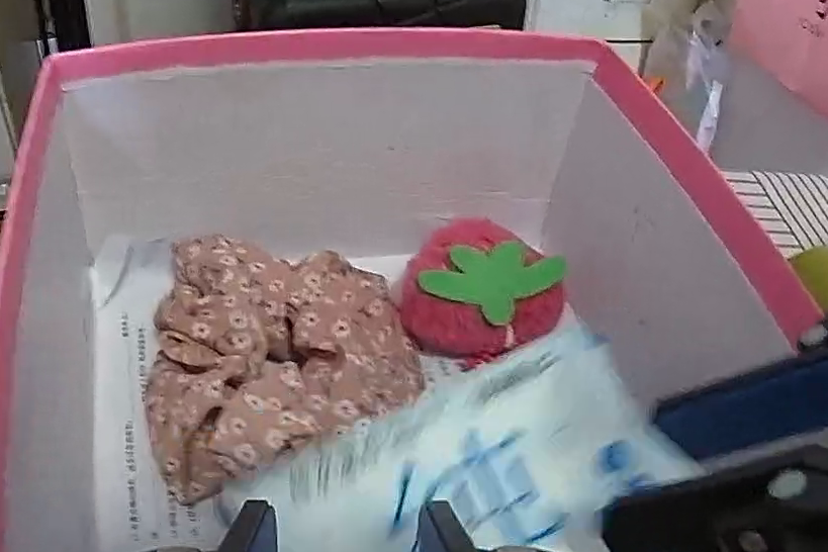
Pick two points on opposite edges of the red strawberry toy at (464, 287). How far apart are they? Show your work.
Actual size: about 6.4 cm
Endpoints: (404, 275), (564, 307)
Size in pixels = sqrt((564 - 404)^2 + (307 - 275)^2) = 163 px
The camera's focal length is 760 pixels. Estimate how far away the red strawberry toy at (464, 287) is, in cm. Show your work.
Depth = focal length * actual size / size in pixels = 760 * 6.4 / 163 = 29.8 cm
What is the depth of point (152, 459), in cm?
25.4
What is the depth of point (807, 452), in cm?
11.7
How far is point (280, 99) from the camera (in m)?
0.258
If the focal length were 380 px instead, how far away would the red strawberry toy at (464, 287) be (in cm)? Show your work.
Depth = focal length * actual size / size in pixels = 380 * 6.4 / 163 = 14.9 cm
